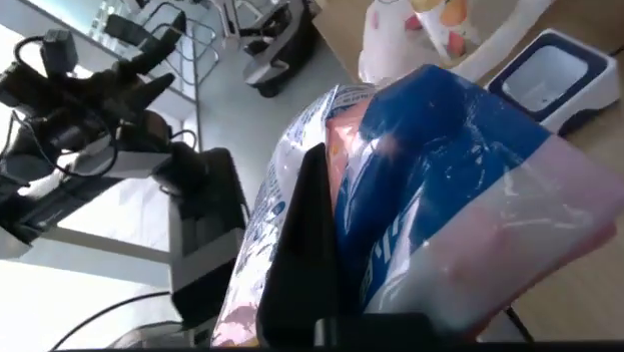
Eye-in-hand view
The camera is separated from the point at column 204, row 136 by two hundred sixty-four centimetres.
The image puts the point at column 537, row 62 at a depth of thirty-seven centimetres.
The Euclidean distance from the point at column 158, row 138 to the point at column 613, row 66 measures fifty-nine centimetres.
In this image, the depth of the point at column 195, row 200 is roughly fifty-five centimetres.
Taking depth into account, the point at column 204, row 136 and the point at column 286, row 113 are ninety-two centimetres apart.
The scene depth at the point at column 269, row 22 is two hundred sixteen centimetres.
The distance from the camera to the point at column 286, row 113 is two hundred five centimetres.
